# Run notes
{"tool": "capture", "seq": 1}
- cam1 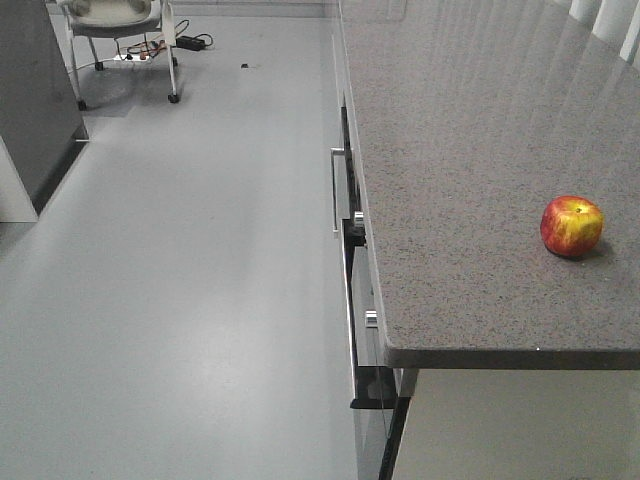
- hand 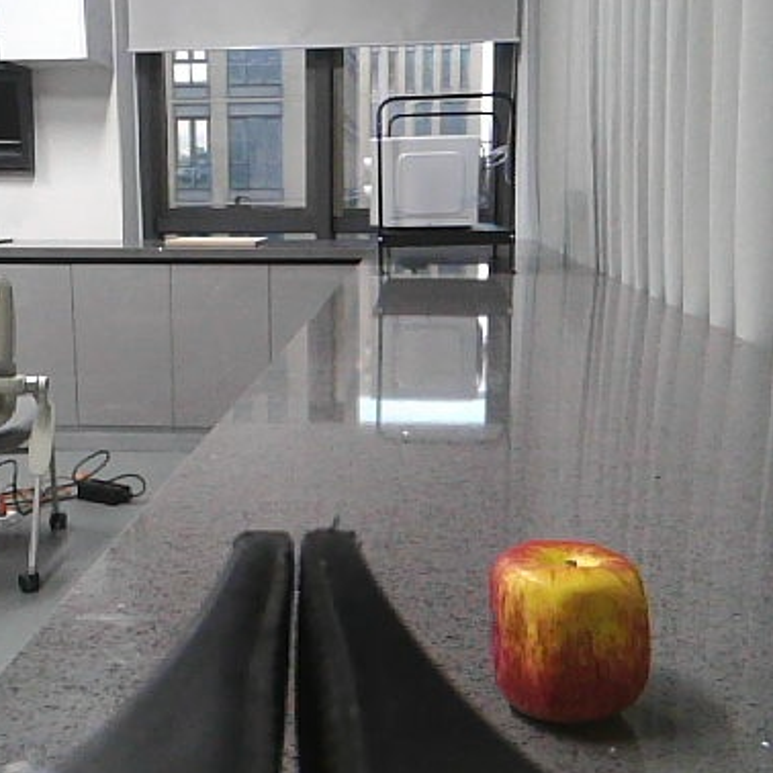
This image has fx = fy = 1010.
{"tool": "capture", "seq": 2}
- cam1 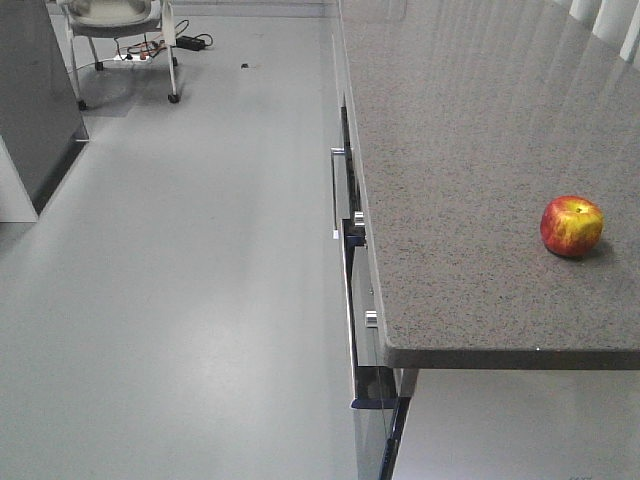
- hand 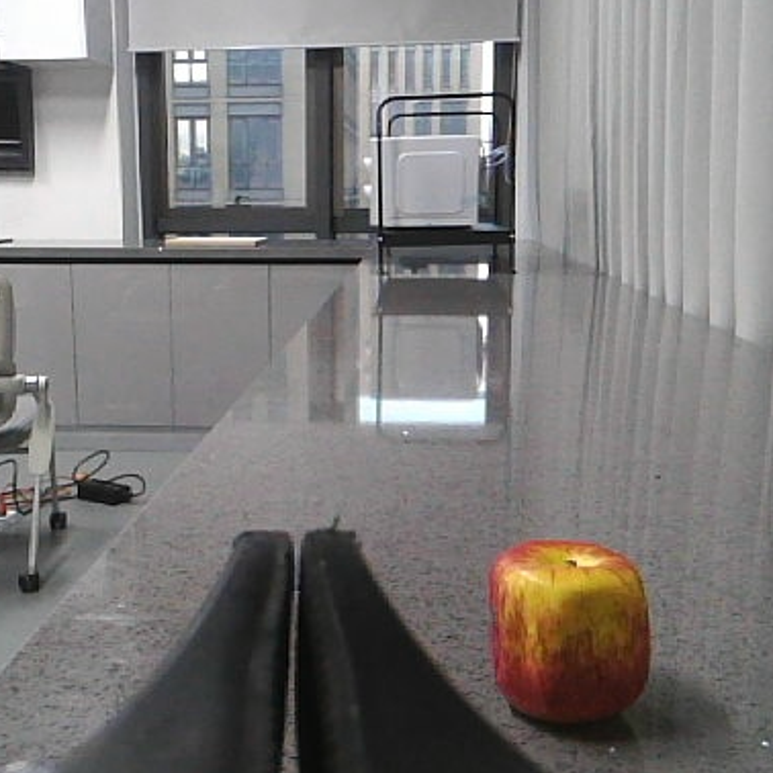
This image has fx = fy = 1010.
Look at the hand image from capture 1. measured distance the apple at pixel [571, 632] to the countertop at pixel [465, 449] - 47 centimeters.
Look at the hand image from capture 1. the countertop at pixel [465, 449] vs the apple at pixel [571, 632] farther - The countertop.
